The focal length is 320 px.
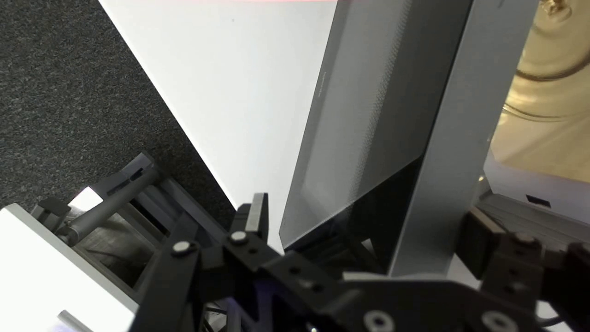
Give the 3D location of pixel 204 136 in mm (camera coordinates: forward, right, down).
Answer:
(361, -98, -33)

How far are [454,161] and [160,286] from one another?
11.7 centimetres

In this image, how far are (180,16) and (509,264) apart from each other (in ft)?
1.16

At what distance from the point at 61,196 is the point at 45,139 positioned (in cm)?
22.7

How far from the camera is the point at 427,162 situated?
0.417 feet

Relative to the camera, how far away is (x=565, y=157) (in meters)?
0.34

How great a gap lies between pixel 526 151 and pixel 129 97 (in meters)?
1.24

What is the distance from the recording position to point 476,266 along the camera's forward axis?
5.01 inches

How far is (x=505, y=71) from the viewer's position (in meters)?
0.12

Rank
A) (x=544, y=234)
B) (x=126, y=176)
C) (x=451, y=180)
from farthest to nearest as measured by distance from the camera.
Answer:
1. (x=126, y=176)
2. (x=544, y=234)
3. (x=451, y=180)

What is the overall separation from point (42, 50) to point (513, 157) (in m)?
1.45

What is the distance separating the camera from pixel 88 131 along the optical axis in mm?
1203

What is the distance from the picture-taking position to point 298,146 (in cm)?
37.8

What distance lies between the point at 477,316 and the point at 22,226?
628 millimetres

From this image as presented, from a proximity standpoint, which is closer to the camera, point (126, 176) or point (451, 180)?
point (451, 180)

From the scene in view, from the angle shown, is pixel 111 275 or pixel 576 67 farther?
pixel 111 275

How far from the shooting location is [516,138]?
1.206ft

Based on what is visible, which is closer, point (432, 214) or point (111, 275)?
point (432, 214)

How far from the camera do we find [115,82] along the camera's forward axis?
118.8 cm

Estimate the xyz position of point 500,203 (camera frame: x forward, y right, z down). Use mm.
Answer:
(392, 262, 47)

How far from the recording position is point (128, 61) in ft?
3.88

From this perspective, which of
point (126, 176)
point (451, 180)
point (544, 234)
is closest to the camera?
point (451, 180)

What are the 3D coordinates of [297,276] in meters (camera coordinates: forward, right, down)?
(0.088, 0.002, 0.031)
